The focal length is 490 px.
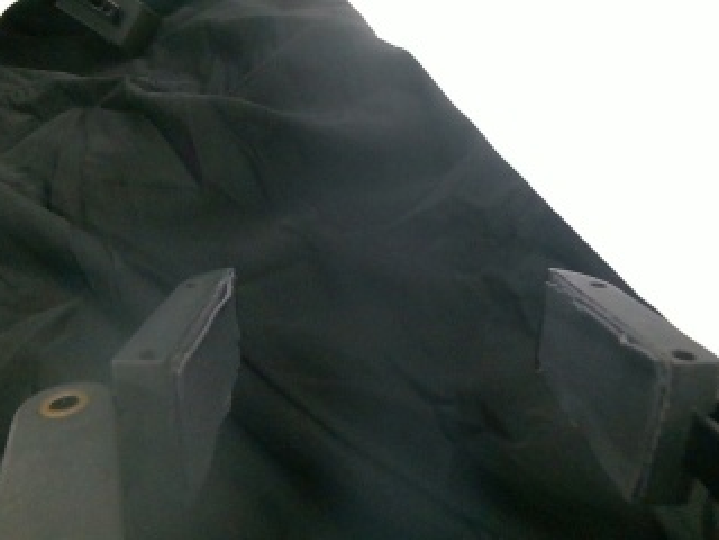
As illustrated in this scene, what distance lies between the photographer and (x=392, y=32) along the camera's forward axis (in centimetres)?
24.7

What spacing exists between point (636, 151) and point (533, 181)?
0.150 feet

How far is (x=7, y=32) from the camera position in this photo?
0.817ft

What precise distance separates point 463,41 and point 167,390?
23.2 cm

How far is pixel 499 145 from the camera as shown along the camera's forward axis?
0.197 meters

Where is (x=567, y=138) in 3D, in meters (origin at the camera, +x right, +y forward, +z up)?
(0.083, 0.198, 0.053)

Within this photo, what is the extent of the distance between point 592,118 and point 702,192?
0.051 meters

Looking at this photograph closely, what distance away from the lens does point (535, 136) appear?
20.0 centimetres

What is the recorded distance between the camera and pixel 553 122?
20.4 cm

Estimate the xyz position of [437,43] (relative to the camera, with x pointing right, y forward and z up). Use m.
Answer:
(0.038, 0.240, 0.111)

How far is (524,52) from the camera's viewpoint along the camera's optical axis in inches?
9.21

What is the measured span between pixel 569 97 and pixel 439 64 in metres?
0.060

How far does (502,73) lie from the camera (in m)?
0.225

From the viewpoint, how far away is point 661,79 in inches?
8.61

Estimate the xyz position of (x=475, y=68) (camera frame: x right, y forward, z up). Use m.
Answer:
(0.054, 0.227, 0.093)

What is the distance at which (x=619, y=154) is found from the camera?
0.192 metres
